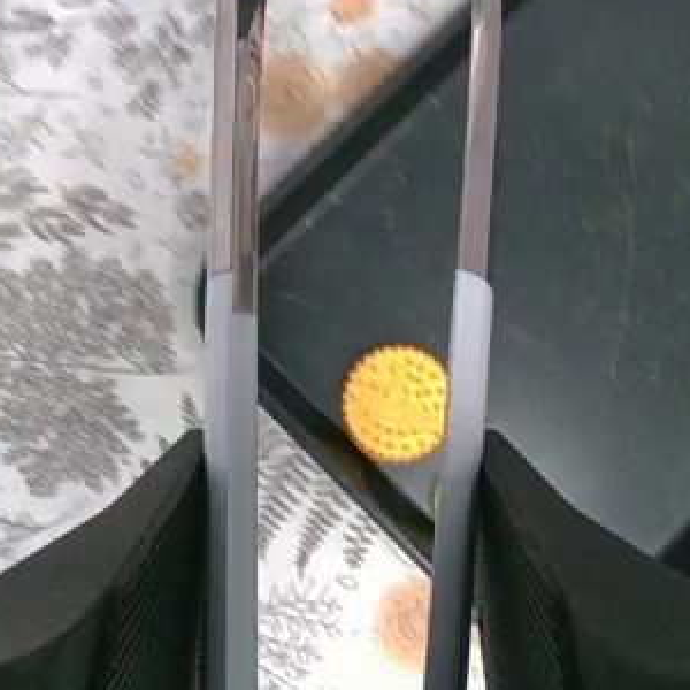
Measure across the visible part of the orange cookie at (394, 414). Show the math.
Actual size: about 4.9 cm
Edges: (394, 346), (394, 463)
Size in pixels = 463 - 346 = 117 px
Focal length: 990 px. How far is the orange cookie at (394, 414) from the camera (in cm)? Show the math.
Depth = focal length * actual size / size in pixels = 990 * 4.9 / 117 = 41.5 cm
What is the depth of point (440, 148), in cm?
44.1
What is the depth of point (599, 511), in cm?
42.4
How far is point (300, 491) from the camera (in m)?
0.424
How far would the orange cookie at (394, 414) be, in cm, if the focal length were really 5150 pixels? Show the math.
Depth = focal length * actual size / size in pixels = 5150 * 4.9 / 117 = 215.7 cm
